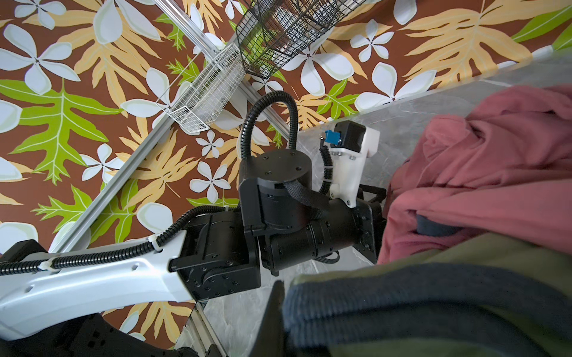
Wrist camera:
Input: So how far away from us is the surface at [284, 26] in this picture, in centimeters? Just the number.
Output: 55.0
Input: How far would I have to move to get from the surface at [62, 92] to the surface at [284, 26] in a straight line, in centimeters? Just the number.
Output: 59.9
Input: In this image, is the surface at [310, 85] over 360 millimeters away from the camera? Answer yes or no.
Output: yes
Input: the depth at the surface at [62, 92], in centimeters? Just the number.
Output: 51.3
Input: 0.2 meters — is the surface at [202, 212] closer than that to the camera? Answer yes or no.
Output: no
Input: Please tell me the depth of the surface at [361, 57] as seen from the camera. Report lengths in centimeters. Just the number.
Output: 53.2
